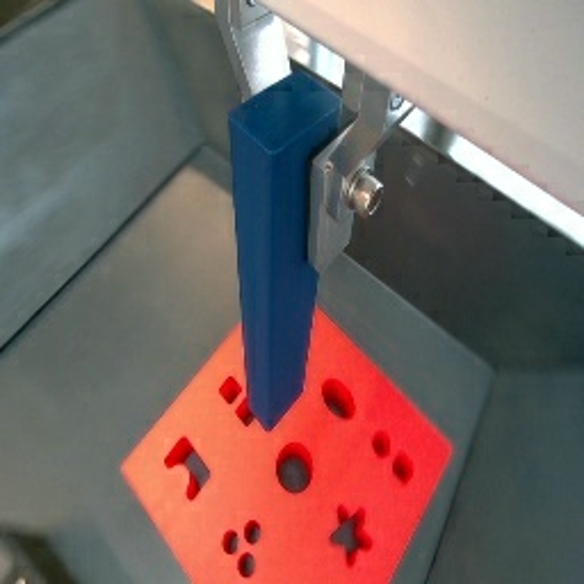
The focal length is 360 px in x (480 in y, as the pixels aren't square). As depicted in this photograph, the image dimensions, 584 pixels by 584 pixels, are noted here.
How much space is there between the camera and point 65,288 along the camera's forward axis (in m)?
0.46

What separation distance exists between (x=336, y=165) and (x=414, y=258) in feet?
1.17

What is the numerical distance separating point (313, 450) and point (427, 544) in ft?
0.47

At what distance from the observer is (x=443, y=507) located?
37.5cm

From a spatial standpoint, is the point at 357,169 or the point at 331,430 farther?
the point at 331,430

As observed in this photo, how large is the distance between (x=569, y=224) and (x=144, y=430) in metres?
0.47

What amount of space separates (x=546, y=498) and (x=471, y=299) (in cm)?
16.7

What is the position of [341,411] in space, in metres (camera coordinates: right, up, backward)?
(0.062, -0.100, -0.396)

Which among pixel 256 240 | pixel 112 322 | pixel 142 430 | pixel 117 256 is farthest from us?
pixel 117 256

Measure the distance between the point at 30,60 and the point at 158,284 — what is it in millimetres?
259

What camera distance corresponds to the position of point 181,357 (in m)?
0.43

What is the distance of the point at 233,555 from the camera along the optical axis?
31.0 cm

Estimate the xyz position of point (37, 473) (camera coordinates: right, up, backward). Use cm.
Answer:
(-26.5, -14.6, -37.7)

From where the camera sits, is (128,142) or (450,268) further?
(128,142)

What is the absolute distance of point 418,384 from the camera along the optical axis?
42.9 cm

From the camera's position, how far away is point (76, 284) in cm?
46.7

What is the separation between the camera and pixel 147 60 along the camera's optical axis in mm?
520

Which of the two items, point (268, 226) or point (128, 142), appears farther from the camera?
point (128, 142)

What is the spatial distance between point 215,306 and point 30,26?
348 mm

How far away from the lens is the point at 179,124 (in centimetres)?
55.0

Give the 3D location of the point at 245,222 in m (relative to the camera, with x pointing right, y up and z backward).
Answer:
(-0.015, 0.020, -0.136)

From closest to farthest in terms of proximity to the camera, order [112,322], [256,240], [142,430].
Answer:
[256,240]
[142,430]
[112,322]

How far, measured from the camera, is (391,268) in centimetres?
46.6
